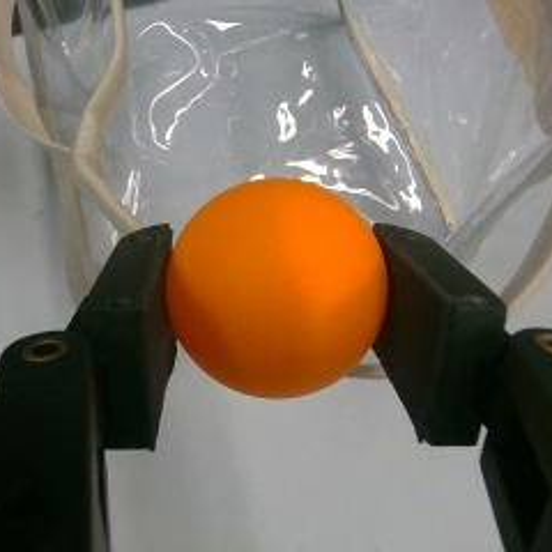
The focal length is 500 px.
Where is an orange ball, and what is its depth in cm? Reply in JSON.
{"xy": [274, 286], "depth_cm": 8.7}
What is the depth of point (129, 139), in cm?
36.5
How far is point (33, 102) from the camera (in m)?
0.208
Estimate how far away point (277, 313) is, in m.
0.087
